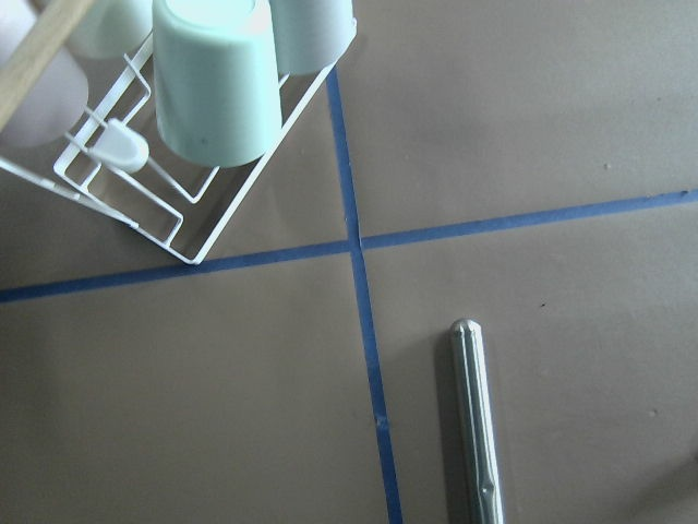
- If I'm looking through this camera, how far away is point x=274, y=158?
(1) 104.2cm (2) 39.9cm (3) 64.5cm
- 2
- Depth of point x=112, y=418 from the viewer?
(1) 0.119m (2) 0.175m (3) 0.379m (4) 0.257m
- 3
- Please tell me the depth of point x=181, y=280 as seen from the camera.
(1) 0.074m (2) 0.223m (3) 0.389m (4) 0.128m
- 3
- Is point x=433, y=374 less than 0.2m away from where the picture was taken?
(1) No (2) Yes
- 1
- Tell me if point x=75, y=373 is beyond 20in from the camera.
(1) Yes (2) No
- 2
